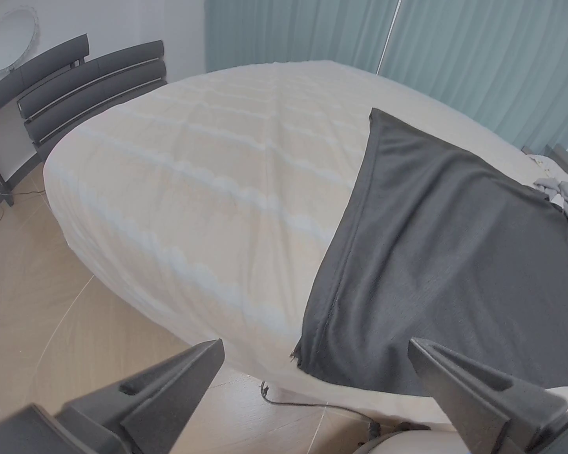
What's the distance between the spot at pixel (264,411) and the spot at pixel (228,268) (millimeters)?
Answer:
449
In three-dimensional space, how far apart are the spot at pixel (322,212) and the spot at pixel (313,124) (millimeters)?
Answer:
179
I'd like to know which is nearer the camera: the spot at pixel (352,324) or the spot at pixel (377,61).
Answer:
spot at pixel (352,324)
Which is at a greater distance from the camera, the spot at pixel (228,268) or the spot at pixel (313,124)?
Answer:
spot at pixel (313,124)
I'd like to know the distance between the spot at pixel (352,324) and the spot at pixel (455,342). Answer in millimeters.
Answer:
83
Distance from camera to the spot at pixel (322,212): does it exceed 120 millimeters? Reply YES or NO.
Answer:
YES
What's the depth of the spot at pixel (264,411) in this frame (millimeters)?
Answer:
358
i need the depth for the spot at pixel (455,342)
Answer in millimeters.
Answer:
98
